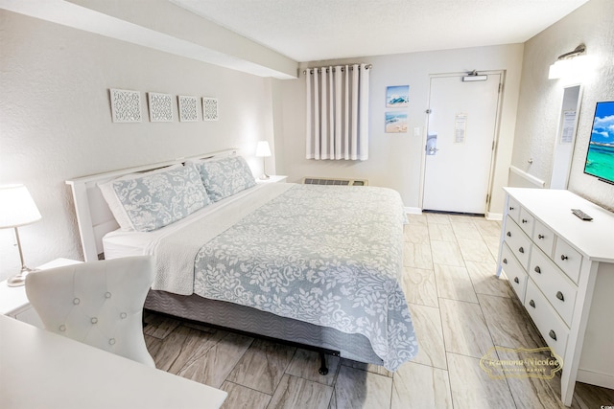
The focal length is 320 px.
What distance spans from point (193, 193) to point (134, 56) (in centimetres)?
119

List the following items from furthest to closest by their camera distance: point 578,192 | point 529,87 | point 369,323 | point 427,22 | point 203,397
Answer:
1. point 529,87
2. point 427,22
3. point 578,192
4. point 369,323
5. point 203,397

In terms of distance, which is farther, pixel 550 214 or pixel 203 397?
pixel 550 214

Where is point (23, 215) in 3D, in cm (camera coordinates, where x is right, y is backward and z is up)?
(-150, -168, -6)

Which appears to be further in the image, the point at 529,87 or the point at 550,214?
the point at 529,87

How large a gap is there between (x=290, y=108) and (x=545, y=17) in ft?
10.9

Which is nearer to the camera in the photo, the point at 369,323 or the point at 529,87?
the point at 369,323

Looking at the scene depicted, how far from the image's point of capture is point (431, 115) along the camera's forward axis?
4.55 meters

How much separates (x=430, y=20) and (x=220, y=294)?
3.04m

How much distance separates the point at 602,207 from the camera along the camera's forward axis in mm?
2193

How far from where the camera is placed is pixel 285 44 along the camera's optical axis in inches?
147

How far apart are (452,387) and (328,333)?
0.74 m

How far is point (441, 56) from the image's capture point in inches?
170

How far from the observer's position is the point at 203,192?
2.88m

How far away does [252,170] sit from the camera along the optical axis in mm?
4559

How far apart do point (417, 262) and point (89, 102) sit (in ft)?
10.3

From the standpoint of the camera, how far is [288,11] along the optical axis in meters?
2.66

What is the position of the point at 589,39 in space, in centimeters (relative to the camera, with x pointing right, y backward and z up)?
(220, -247, 129)

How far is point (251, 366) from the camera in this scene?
1.93 m

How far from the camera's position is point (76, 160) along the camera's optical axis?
2.20m

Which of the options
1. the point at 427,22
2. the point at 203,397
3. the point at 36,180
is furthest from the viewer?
the point at 427,22

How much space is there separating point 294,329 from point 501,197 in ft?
12.8

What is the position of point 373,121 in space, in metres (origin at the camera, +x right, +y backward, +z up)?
(1.00, -4.77, 1.25)
